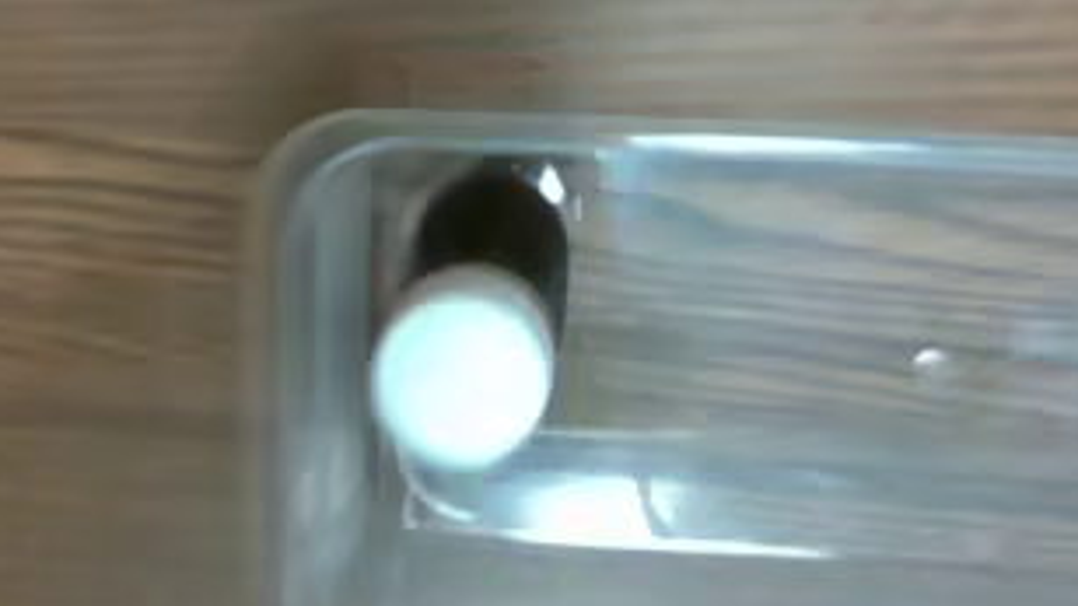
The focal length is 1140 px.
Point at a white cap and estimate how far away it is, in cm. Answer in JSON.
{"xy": [463, 348], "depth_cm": 18.2}
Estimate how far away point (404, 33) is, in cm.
27.7
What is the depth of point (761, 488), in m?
0.316
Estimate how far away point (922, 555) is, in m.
0.322
